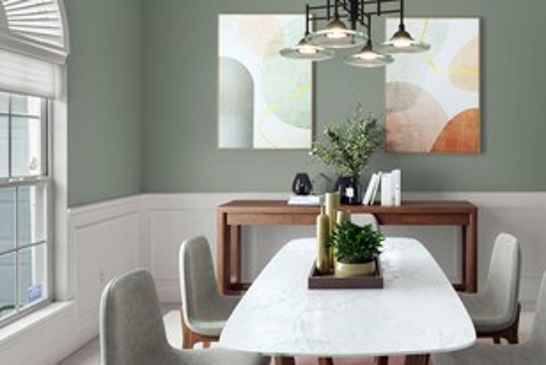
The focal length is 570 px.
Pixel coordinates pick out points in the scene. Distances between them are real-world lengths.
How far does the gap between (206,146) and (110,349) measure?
2.79 meters

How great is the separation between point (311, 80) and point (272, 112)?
1.28 feet

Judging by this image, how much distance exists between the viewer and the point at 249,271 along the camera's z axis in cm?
464

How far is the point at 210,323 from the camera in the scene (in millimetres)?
2721

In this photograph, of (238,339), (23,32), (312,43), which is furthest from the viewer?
(23,32)

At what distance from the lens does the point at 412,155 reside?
434 centimetres

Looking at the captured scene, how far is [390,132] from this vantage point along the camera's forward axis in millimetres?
4330

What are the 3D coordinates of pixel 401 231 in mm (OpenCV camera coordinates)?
(1016, 381, 4418)

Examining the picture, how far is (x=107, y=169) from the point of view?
4.17m

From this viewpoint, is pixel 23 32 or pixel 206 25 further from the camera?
pixel 206 25

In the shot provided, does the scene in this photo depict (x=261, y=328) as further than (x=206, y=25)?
No

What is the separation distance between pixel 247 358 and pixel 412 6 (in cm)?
309

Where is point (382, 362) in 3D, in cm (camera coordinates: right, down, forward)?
(58, 93, 298)

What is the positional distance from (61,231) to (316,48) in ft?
6.44

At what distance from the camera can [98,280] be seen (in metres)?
4.05

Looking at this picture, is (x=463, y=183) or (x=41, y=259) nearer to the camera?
(x=41, y=259)

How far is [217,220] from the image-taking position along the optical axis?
434 cm

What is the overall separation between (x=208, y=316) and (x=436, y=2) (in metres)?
2.90

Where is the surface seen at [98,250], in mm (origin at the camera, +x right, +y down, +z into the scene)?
(-1093, 430, 4037)

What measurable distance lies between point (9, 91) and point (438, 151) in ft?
9.26

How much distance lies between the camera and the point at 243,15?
14.7ft

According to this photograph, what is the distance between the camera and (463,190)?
4.31 m

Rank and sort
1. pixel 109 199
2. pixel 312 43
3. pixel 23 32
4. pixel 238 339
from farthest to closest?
pixel 109 199, pixel 23 32, pixel 312 43, pixel 238 339
